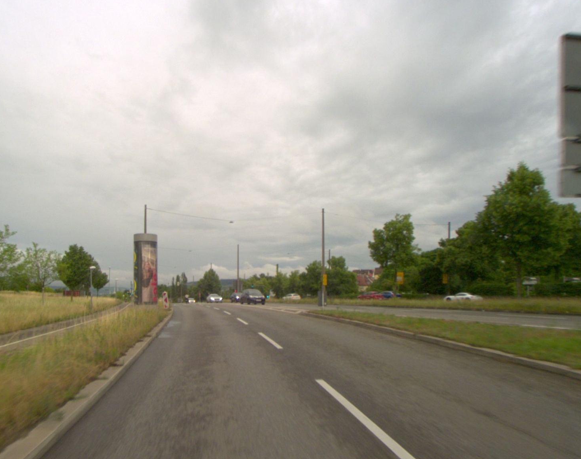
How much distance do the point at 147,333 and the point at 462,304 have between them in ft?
84.8

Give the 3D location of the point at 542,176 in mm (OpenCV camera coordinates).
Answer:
(15704, -3038, 28053)

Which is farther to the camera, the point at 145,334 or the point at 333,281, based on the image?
the point at 333,281

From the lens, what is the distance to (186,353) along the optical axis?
332 inches

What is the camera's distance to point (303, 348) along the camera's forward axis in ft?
29.2

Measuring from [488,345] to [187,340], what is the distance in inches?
297

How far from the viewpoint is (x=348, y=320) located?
1429 centimetres

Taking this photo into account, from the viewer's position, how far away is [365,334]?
11378 mm

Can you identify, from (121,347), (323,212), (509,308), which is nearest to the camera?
(121,347)

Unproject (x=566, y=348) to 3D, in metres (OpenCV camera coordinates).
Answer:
(4.81, 2.20, 7.36)

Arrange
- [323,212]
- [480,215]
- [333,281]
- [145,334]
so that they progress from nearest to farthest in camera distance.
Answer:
1. [145,334]
2. [480,215]
3. [323,212]
4. [333,281]

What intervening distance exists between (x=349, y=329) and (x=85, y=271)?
3551 cm

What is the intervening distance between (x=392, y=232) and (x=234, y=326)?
26118 mm

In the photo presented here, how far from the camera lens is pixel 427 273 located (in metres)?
58.8

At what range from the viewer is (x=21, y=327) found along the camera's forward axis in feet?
47.7

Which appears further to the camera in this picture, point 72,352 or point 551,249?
point 551,249

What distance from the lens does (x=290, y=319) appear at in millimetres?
16564

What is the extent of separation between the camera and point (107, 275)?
62.5 metres

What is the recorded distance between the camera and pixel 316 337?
421 inches

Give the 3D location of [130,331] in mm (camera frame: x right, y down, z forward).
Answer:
(-4875, 3060, 10011)

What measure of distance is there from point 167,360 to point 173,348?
62.6 inches

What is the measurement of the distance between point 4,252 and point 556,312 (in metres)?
30.1
